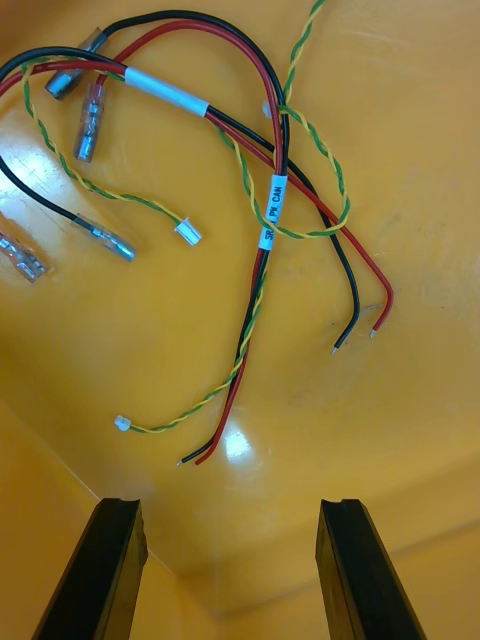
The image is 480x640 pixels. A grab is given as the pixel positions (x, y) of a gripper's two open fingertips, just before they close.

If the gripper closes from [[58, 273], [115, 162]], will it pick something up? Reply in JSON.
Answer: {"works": true}

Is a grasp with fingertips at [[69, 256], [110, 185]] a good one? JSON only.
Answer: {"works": true}

